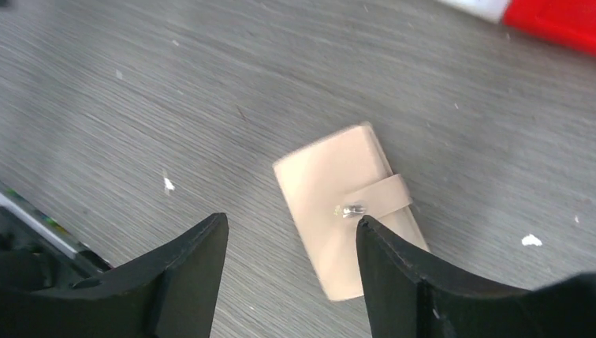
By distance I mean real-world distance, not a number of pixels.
Quick check: how far is the spot at pixel <388, 61> from the spot at pixel <579, 161>? Answer in a sentence.
The distance from the spot at pixel <388, 61> to the spot at pixel <579, 161> is 13.4 cm.

Looking at this photo, is the spot at pixel <51, 24> or the spot at pixel <500, 43> farther from where the picture was taken? Answer in a sentence.
Of the spot at pixel <51, 24> and the spot at pixel <500, 43>, the one with the larger depth is the spot at pixel <51, 24>.

What is the direct line distance between the spot at pixel <51, 24> and the spot at pixel <500, 43>? Answer in a sentence.
The spot at pixel <500, 43> lies at a distance from the spot at pixel <51, 24> of about 42.2 cm.

